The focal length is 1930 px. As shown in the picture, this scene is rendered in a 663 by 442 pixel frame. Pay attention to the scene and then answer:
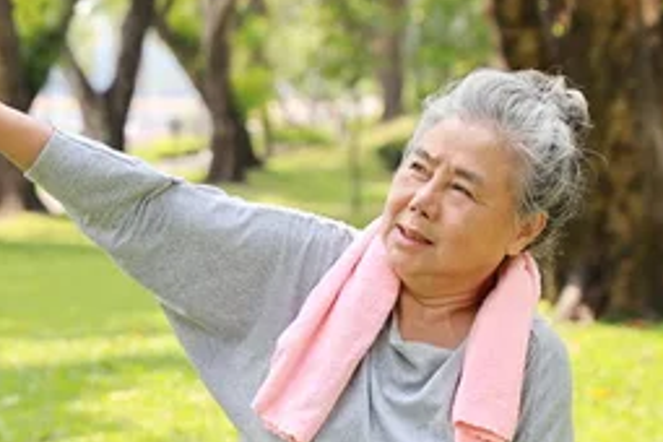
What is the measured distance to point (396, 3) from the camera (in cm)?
4052

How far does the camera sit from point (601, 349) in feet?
37.7

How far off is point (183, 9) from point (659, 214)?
26987mm

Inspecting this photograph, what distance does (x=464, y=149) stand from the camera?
3.05 metres

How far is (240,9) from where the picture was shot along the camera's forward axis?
1587 inches

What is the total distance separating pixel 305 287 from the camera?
3.15 metres

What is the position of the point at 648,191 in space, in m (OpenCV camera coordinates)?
(2.04, -0.19, 12.66)

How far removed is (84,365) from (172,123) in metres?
61.7

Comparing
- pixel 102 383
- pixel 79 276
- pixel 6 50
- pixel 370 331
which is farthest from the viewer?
pixel 6 50

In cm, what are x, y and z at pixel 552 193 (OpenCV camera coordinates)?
(35, -4, 308)

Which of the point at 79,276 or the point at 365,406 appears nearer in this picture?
the point at 365,406

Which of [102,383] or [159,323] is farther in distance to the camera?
[159,323]

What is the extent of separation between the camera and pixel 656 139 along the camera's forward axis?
1268 cm

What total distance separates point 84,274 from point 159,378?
8.33 m

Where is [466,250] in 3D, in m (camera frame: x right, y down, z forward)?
(0.21, 0.05, 3.02)

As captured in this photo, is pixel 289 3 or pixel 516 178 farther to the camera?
pixel 289 3

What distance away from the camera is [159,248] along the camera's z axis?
3094mm

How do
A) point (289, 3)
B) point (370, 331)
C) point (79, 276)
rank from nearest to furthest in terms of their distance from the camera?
point (370, 331) → point (79, 276) → point (289, 3)

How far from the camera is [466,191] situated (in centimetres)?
303

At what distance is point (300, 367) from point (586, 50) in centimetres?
976

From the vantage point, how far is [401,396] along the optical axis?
119 inches

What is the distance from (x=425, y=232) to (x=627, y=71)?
9.71 m

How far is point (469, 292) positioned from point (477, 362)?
0.17 m
